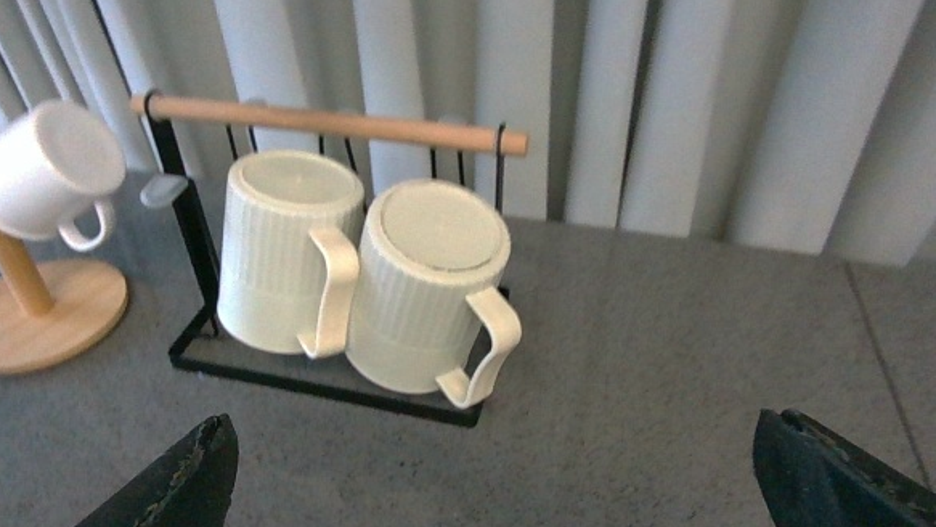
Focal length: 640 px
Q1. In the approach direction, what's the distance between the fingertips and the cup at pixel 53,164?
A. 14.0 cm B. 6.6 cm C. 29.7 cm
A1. C

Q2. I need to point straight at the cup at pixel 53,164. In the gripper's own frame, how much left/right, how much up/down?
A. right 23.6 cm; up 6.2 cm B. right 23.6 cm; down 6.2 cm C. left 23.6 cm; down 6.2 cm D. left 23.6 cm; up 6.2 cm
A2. C

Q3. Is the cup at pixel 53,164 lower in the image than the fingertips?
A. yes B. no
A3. B

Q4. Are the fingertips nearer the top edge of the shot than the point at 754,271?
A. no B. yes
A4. A

